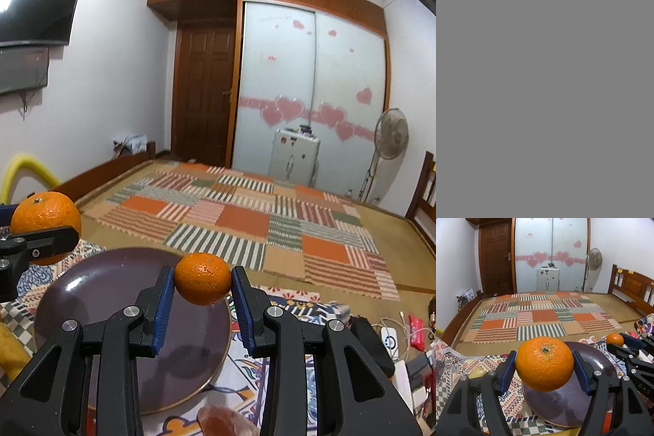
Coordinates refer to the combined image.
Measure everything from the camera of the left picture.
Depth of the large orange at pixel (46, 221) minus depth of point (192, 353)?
About -4.2 centimeters.

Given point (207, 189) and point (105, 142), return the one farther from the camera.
Point (105, 142).

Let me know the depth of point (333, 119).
About 157.9 centimeters.

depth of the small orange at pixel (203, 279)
About 10.7 centimeters.

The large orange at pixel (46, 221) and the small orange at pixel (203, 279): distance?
About 11.3 centimeters.

